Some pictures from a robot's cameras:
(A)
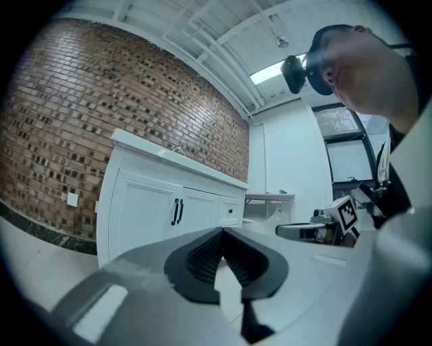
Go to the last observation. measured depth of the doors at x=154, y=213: 0.426 m
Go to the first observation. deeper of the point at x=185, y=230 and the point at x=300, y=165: the point at x=300, y=165
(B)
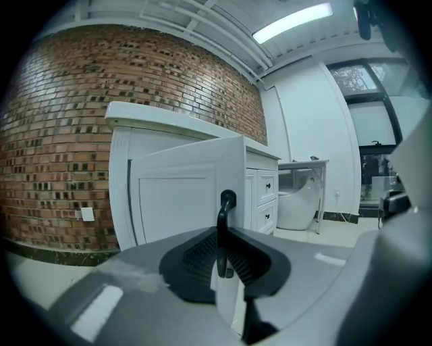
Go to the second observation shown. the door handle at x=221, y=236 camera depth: 0.101 m
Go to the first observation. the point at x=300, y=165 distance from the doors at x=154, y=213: 2.019 m
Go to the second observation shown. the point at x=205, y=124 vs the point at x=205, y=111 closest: the point at x=205, y=124
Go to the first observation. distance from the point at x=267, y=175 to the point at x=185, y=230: 1.712 m
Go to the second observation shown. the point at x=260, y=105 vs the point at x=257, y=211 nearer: the point at x=257, y=211
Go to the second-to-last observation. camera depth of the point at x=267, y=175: 1.793 m
